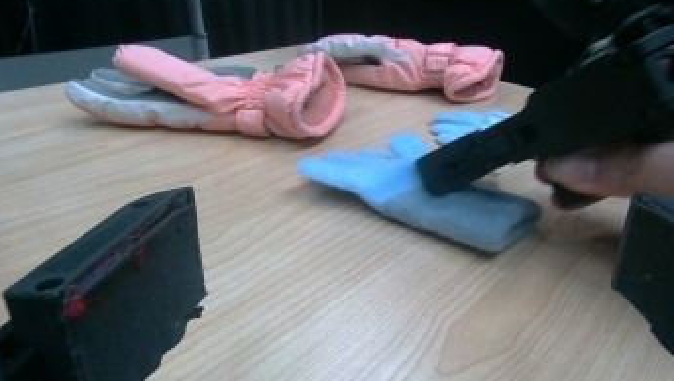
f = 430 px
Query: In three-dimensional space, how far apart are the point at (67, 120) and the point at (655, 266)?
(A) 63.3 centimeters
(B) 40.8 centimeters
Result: (B) 40.8 centimeters
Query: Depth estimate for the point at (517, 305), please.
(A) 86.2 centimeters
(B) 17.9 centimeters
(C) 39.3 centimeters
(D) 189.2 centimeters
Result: (B) 17.9 centimeters
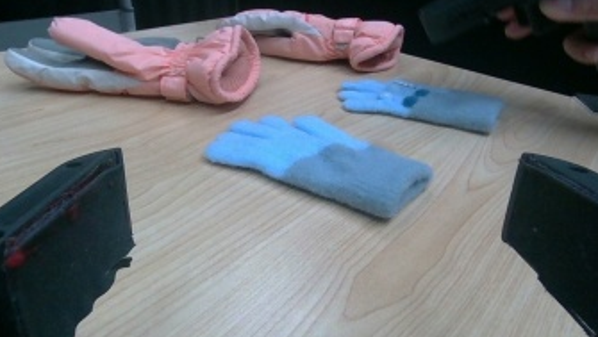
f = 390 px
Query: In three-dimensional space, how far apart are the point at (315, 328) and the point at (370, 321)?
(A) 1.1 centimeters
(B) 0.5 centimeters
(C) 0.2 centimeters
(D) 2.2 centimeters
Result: (D) 2.2 centimeters
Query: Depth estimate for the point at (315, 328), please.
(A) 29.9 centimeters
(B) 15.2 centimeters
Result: (B) 15.2 centimeters
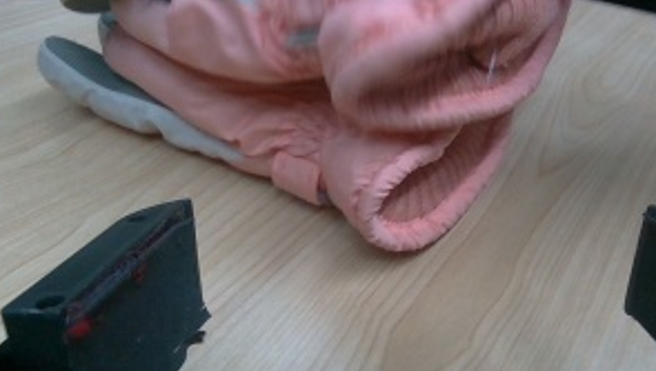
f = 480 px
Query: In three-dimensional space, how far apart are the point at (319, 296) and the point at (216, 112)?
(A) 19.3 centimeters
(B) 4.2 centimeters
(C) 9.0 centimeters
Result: (C) 9.0 centimeters
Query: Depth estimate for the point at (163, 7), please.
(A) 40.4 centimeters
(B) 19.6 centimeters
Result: (B) 19.6 centimeters
